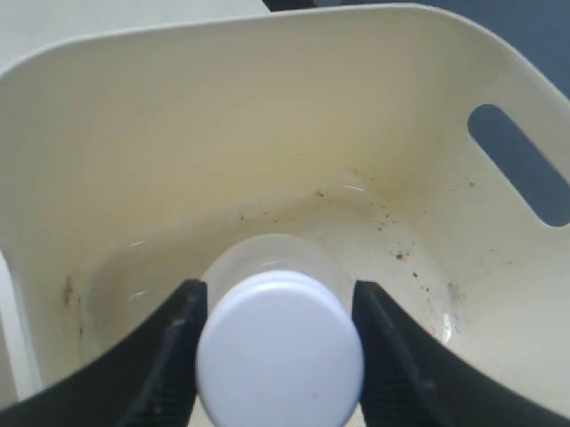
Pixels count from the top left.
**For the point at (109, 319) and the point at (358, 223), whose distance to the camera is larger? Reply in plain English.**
Of the point at (109, 319) and the point at (358, 223), the camera is farther from the point at (358, 223).

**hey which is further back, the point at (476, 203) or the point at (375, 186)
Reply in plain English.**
From the camera's viewpoint, the farther of the point at (476, 203) and the point at (375, 186) is the point at (375, 186).

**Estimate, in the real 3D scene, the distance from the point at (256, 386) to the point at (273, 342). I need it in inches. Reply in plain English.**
The straight-line distance between the point at (256, 386) and the point at (273, 342) is 0.7 inches.

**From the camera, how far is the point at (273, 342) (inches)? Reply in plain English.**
The distance between the lens and the point at (273, 342) is 3.5 inches.

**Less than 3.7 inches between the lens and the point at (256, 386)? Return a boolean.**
True

